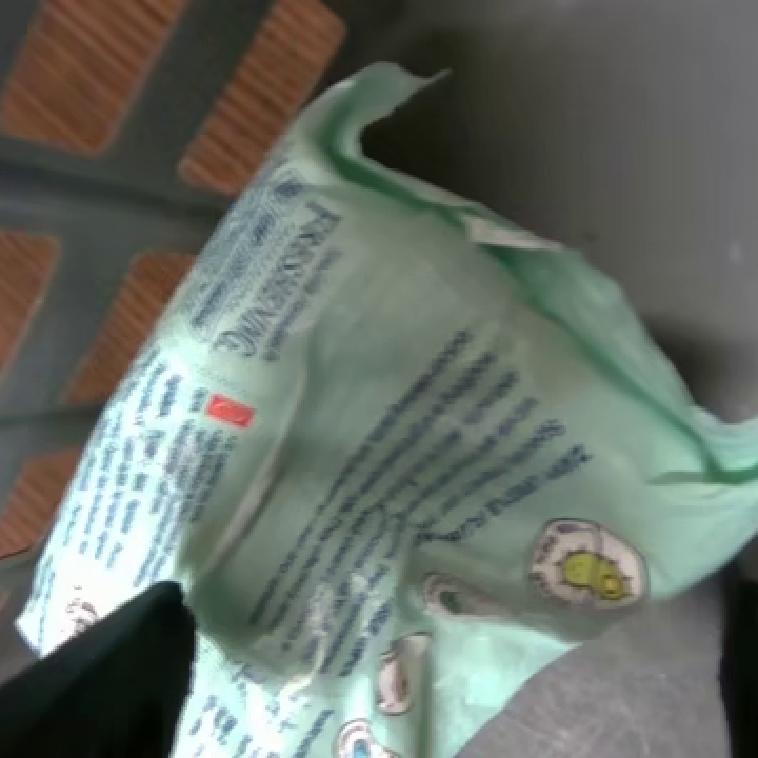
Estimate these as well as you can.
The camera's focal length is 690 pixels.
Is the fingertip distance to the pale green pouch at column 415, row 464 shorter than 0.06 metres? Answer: Yes.
